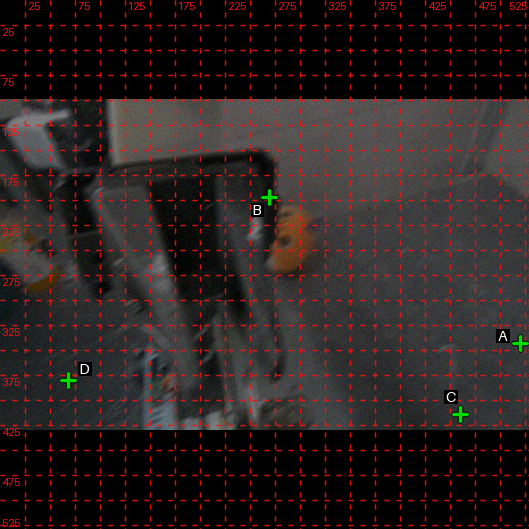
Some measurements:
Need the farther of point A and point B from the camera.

Point A.

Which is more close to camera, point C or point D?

Point C.

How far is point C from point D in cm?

57.8 centimetres.

